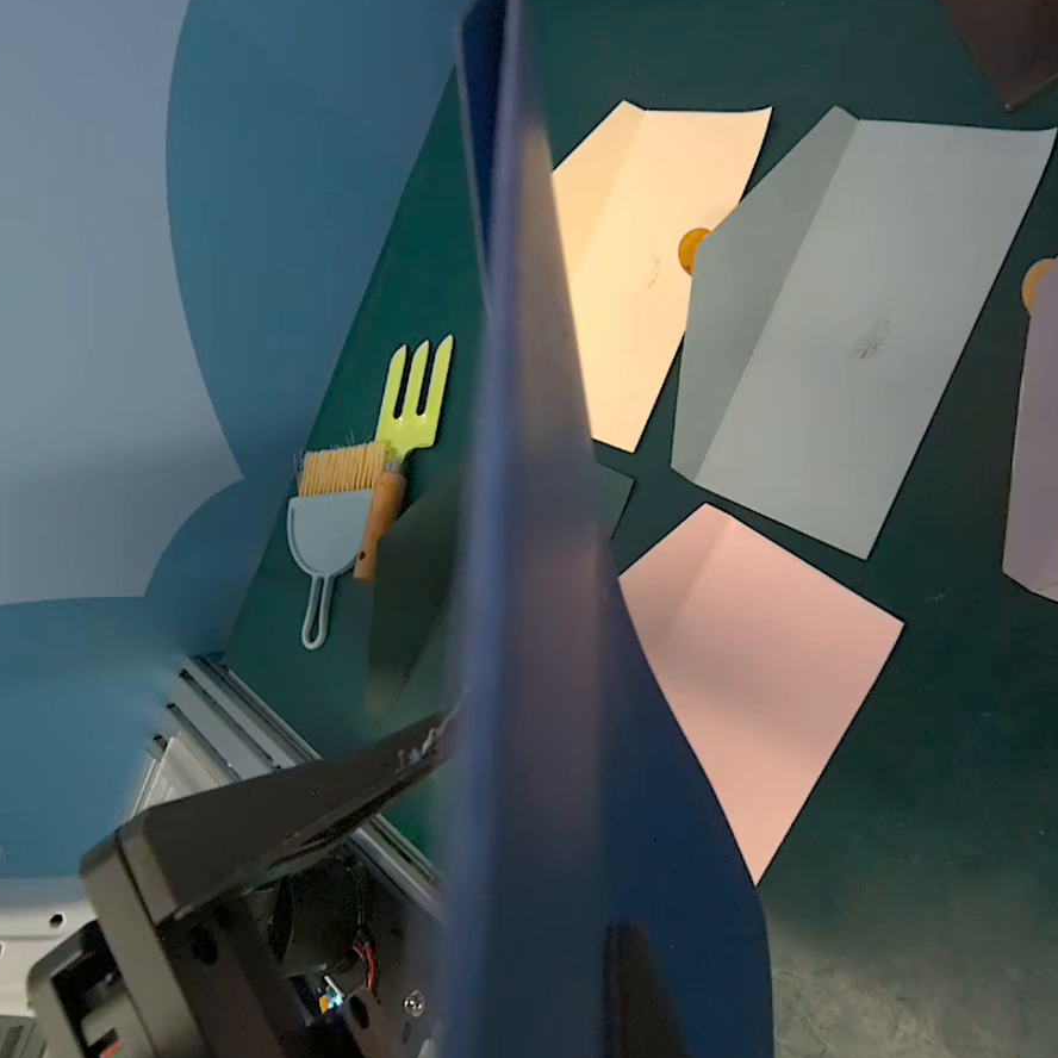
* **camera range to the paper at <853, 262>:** 44.6cm.
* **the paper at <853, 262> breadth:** 14.2cm.
